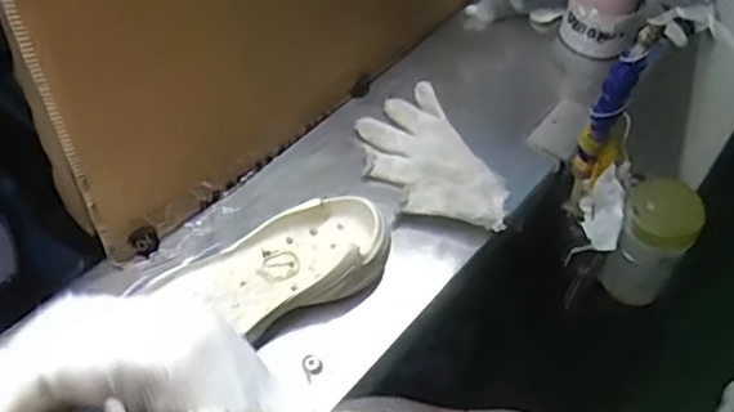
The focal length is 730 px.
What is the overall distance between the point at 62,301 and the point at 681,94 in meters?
1.078

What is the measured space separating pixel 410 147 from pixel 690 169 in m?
0.622

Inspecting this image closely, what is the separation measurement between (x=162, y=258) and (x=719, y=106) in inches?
30.89

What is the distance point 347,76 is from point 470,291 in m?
0.576

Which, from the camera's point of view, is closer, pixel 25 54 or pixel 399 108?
pixel 25 54

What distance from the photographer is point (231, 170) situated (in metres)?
0.690

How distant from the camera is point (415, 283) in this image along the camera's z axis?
64.7cm

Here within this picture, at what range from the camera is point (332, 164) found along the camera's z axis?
716 mm

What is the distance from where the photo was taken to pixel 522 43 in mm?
882

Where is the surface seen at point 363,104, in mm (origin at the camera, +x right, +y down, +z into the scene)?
(-3, -106, 766)

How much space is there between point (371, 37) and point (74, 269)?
37.8 cm

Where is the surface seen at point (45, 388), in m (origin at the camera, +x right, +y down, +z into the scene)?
(-0.110, 0.062, 0.250)

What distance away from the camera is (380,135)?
0.743 metres

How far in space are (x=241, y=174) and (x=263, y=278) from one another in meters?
0.131

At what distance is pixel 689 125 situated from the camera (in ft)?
3.667

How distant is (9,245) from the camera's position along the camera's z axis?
678mm

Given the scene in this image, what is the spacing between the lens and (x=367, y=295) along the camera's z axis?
61.3cm

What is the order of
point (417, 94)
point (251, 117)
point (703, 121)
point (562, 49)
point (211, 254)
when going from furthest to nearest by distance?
point (703, 121) > point (562, 49) > point (417, 94) > point (251, 117) > point (211, 254)

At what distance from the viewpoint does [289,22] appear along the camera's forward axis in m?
0.706

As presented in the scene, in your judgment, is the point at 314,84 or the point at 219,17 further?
the point at 314,84

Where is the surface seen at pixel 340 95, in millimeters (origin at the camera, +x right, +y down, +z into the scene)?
(-28, -116, 770)

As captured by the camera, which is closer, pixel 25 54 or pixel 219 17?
pixel 25 54

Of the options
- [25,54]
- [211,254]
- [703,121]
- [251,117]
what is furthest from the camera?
[703,121]
